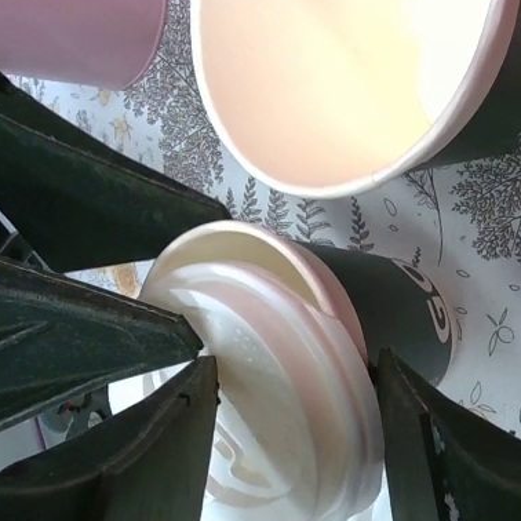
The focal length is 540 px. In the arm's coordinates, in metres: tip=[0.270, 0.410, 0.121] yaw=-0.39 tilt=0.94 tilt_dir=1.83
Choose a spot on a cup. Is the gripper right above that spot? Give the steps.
Cup: at (349, 75)
Spot straight below the gripper: (297, 365)
Gap right in the image ≈ -0.021 m (as if seen from straight overhead; perspective puts the point's pixel right of the landing spot)
Gap up in the image ≈ 0.088 m
Image right, in the arm's axes = (cos(yaw), sin(yaw)) = (cos(-0.39), sin(-0.39)) = (0.925, -0.380)
Image up, in the arm's axes = (-sin(yaw), cos(yaw)) = (0.380, 0.925)
Move = gap right × image right + gap up × image up = -0.021 × (0.925, -0.380) + 0.088 × (0.380, 0.925) = (0.014, 0.089) m
Goal = tip + move = (0.270, 0.410) + (0.014, 0.089) = (0.284, 0.499) m
Distance to move = √(0.014² + 0.089²) = 0.090 m
Lined up (within 0.02 m)? 0.090 ≥ 0.02, so no
